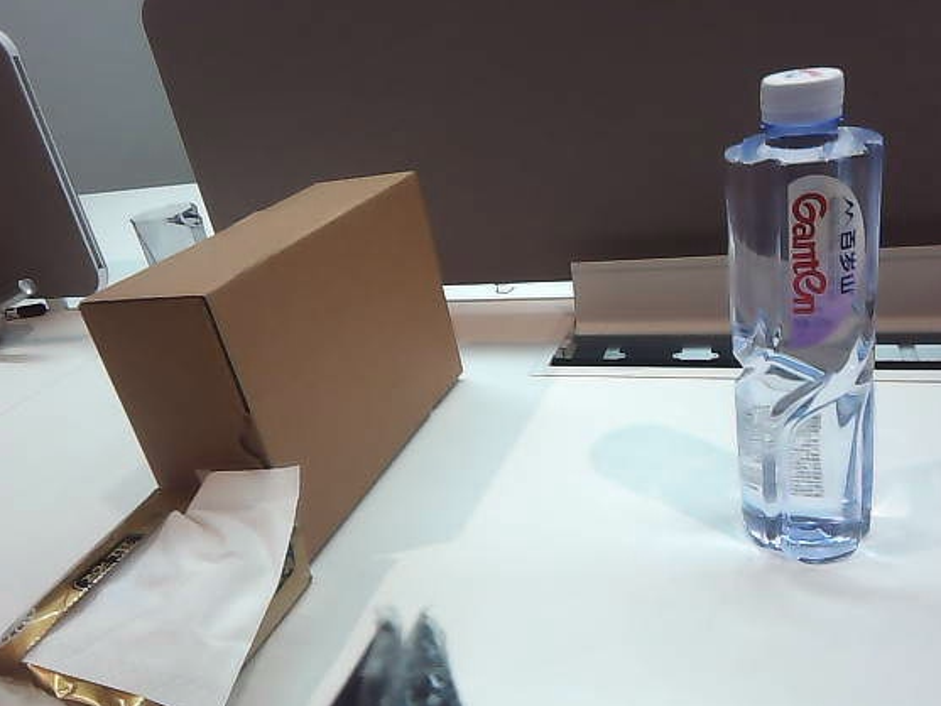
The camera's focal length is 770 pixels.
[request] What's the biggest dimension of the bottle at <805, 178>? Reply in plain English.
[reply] Best guess, 23.5 centimeters.
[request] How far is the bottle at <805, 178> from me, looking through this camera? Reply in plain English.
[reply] It's roughly 30.5 centimeters from the lens.
